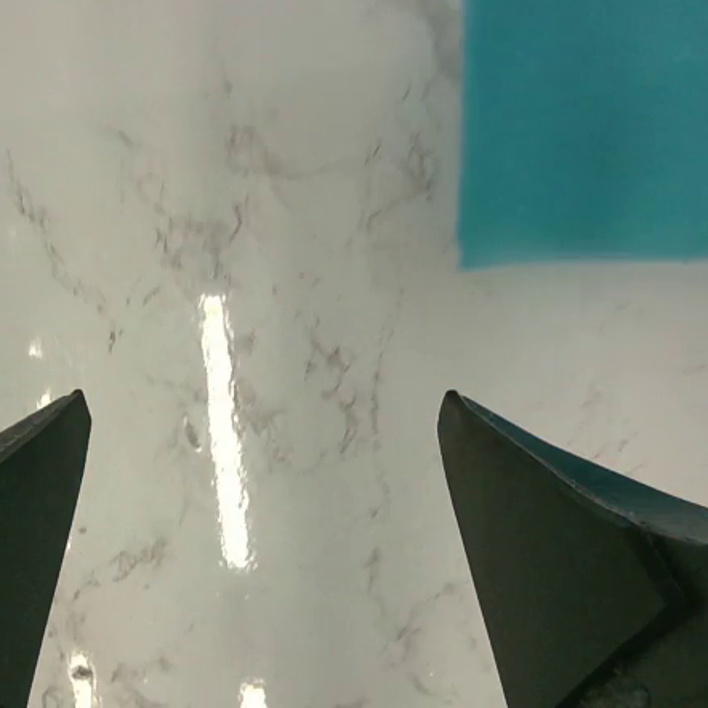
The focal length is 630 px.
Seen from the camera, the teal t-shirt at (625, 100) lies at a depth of 0.20 m.
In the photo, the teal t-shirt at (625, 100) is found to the right of the gripper.
